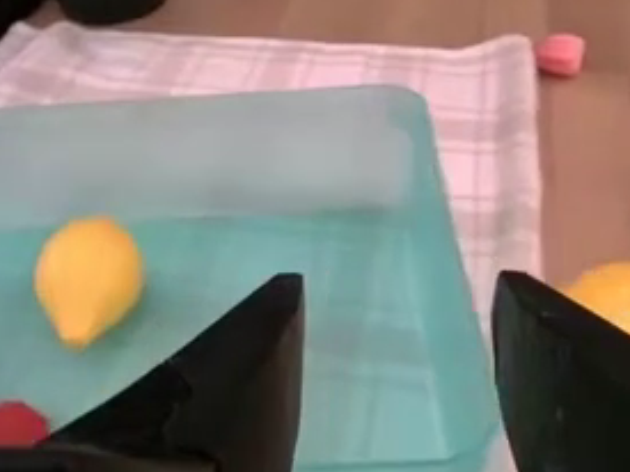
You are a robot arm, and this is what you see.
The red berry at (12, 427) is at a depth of 10.4 inches.
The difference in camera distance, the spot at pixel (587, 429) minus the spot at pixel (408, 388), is -8.7 inches.
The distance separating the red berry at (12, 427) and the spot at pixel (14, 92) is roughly 10.1 inches.
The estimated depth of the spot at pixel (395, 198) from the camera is 14.4 inches.
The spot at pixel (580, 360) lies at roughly 3.0 inches from the camera.
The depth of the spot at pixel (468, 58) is 18.1 inches.
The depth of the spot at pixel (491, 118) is 16.4 inches.
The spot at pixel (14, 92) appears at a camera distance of 17.9 inches.
